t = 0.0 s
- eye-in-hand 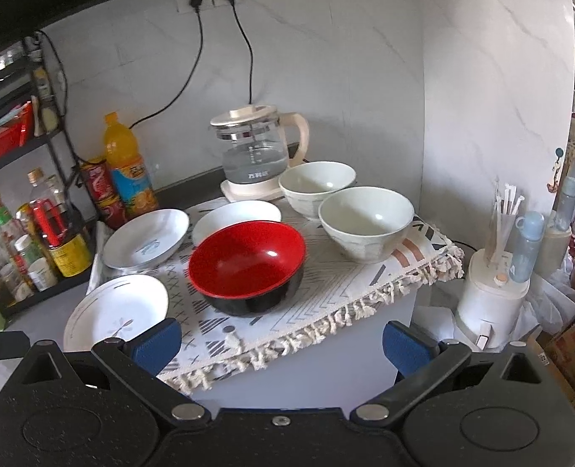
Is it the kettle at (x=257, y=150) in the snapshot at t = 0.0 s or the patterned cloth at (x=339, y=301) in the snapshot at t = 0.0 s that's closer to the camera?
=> patterned cloth
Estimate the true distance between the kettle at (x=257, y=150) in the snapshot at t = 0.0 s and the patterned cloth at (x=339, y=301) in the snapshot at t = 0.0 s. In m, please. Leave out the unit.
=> 0.37
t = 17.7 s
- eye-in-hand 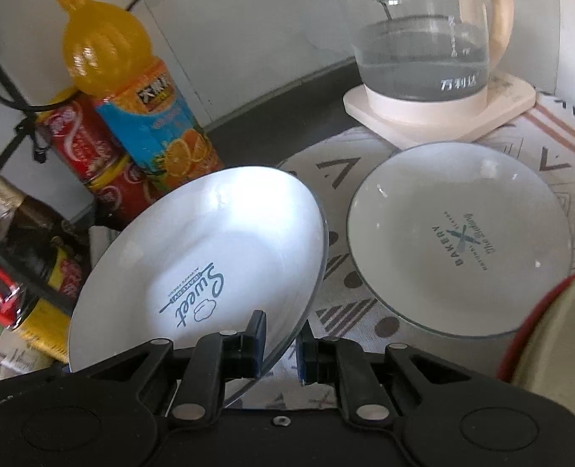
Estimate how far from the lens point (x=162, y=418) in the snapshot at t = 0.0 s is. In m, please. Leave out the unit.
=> 0.05
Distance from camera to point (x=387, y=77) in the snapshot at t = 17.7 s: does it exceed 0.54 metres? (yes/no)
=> No
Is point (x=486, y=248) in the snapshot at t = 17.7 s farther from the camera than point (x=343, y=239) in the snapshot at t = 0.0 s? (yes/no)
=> No
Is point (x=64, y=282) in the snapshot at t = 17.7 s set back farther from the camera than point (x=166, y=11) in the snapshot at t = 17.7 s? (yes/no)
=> No
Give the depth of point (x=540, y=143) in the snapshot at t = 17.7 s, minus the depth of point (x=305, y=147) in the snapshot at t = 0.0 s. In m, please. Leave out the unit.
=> -0.48
